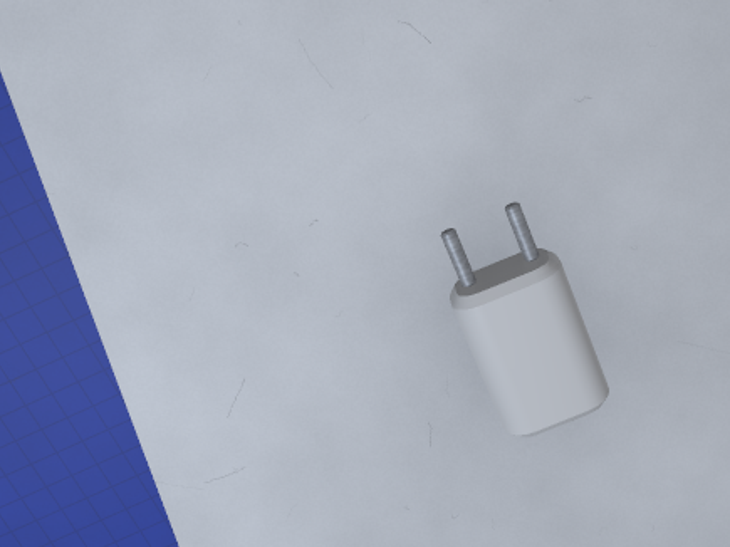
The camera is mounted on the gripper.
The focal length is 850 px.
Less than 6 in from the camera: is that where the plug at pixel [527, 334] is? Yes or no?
No.
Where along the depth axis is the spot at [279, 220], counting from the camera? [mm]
About 245 mm from the camera.
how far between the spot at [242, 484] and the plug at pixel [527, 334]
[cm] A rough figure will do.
Best guess: 10 cm.
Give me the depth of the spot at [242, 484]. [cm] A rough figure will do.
It's roughly 27 cm from the lens.
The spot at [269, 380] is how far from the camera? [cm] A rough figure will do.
Maybe 26 cm.
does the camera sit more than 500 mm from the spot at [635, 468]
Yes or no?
No.
